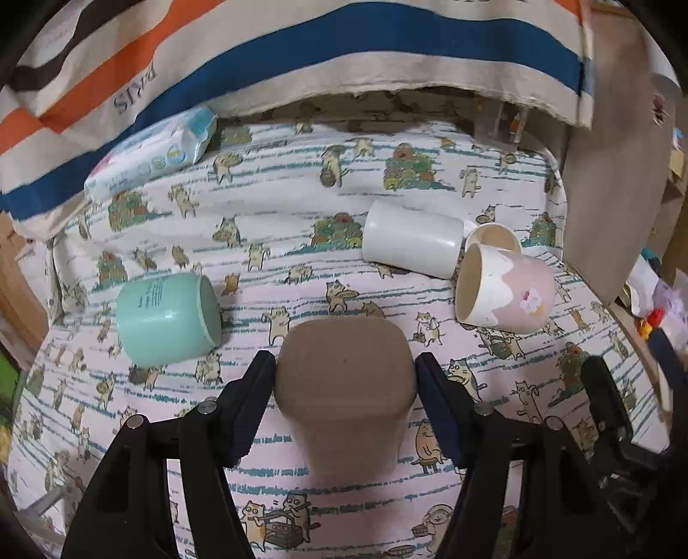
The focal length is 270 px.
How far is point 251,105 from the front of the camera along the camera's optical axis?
0.949ft

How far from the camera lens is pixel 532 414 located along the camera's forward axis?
18.0 cm

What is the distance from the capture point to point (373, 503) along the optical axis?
14.5 centimetres

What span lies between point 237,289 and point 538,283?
1.129 feet

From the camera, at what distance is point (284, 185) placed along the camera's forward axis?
1.000 feet

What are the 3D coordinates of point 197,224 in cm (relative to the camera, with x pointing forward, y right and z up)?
(31.5, -19.8, 8.6)

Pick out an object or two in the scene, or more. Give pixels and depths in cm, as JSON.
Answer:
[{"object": "striped fabric", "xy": [301, 65], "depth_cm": 23.7}, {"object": "cat-print cloth", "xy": [280, 224], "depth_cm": 34.4}, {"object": "brown cup", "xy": [344, 387], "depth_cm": 9.3}, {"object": "small pink cup", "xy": [522, 292], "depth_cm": 20.3}, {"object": "white cup", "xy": [411, 244], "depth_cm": 29.1}, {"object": "mint green cup", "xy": [170, 319], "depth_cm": 19.4}]

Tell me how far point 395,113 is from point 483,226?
237mm

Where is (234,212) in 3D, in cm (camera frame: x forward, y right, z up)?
(31.7, -14.1, 9.8)

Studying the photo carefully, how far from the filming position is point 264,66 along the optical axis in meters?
0.24

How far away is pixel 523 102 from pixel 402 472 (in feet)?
1.31

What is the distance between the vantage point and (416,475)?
15.8cm

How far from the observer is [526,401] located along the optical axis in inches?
7.51

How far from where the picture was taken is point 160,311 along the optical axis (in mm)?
190

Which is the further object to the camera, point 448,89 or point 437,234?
point 448,89

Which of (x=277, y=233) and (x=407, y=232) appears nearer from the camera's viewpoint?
(x=407, y=232)

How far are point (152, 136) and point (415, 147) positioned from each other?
350 millimetres

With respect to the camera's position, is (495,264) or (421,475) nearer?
(421,475)
